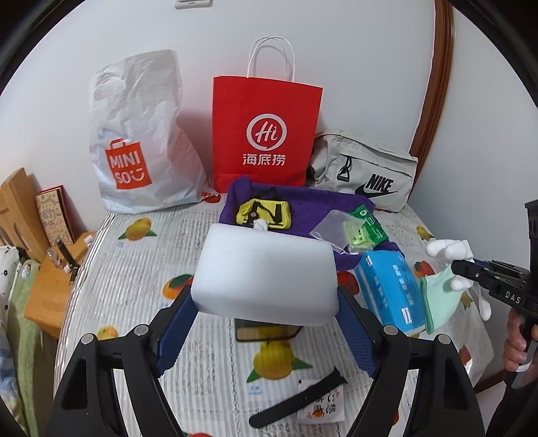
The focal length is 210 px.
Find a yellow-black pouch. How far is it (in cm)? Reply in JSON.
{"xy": [264, 213], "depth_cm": 41.4}
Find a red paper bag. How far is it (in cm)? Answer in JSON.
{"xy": [266, 134], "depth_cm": 40.4}
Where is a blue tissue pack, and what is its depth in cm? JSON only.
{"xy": [390, 289], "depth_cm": 26.7}
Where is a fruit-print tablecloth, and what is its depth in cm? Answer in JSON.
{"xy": [135, 269], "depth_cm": 30.4}
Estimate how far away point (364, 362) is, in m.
0.066
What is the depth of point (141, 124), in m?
0.261
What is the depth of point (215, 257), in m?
0.113
